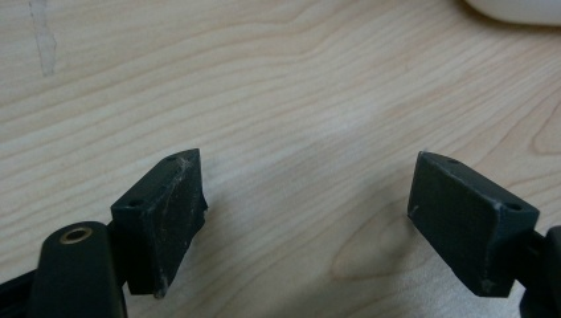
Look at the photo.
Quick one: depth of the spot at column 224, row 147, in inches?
4.6 in.
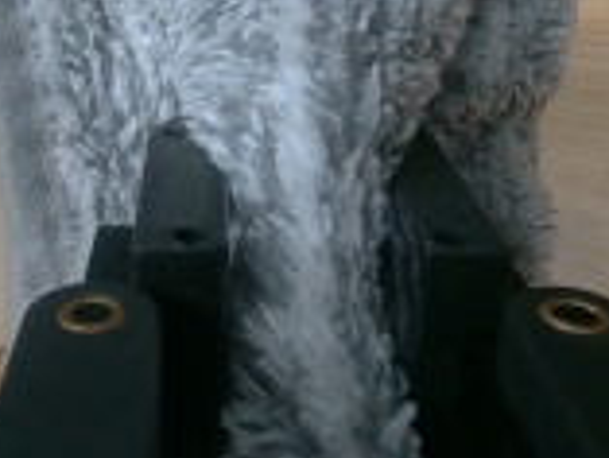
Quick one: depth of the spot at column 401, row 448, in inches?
3.3 in.
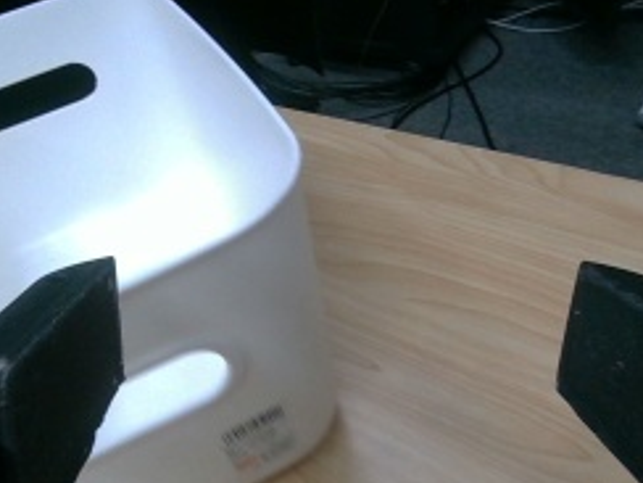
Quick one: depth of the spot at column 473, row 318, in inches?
11.9 in.
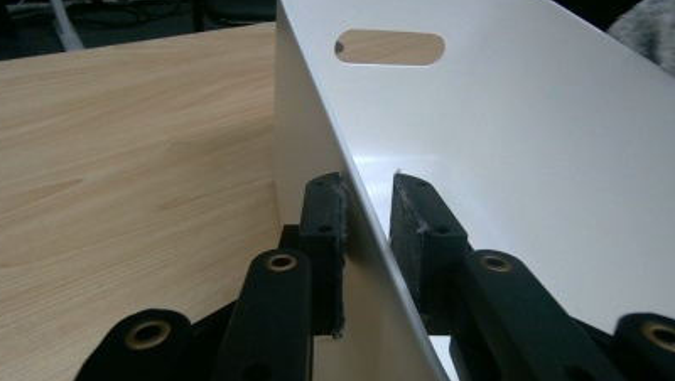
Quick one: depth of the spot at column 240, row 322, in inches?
2.2 in.
